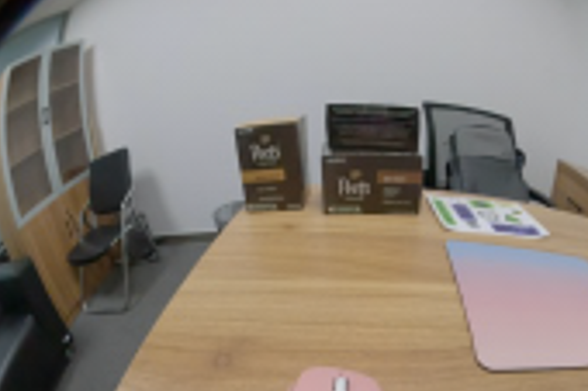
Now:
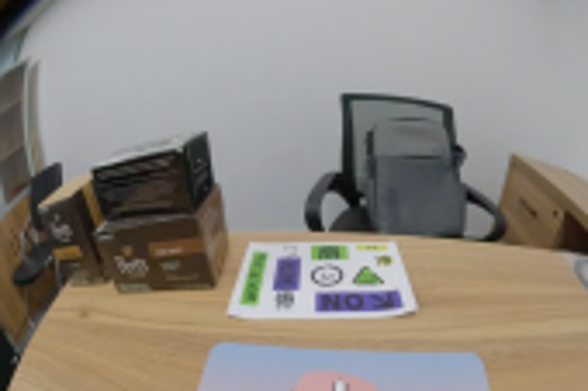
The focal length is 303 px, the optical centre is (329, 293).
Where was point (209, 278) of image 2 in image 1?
[415, 207]
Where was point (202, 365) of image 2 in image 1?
[442, 252]
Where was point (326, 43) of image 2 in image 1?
[399, 56]
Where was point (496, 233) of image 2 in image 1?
hidden
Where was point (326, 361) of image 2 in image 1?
[517, 253]
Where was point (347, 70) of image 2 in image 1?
[417, 82]
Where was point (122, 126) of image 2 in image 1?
[198, 118]
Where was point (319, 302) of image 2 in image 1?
[494, 228]
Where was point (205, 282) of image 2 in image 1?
[412, 209]
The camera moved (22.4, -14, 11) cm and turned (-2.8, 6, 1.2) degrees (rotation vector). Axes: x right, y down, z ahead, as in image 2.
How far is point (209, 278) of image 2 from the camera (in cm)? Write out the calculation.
Match in image 1: (415, 207)
Lens distortion: too large to triangulate
Estimated depth ≈ 33.1 cm
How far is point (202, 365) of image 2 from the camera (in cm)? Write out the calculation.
Match in image 1: (442, 252)
Lens distortion: too large to triangulate
Estimated depth ≈ 26.4 cm
